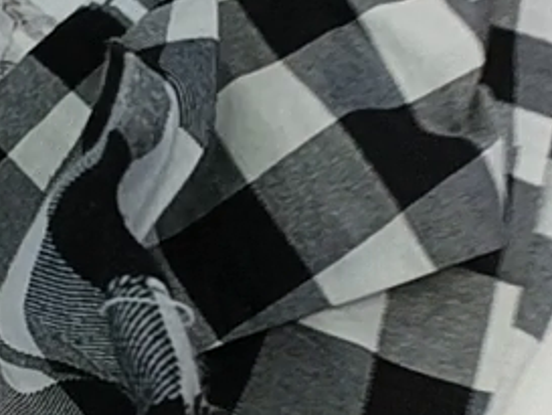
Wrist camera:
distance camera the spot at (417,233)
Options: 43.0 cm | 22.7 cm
22.7 cm

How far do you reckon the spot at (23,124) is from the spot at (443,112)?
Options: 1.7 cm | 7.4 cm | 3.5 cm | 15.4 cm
15.4 cm

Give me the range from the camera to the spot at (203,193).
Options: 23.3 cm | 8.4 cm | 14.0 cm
23.3 cm

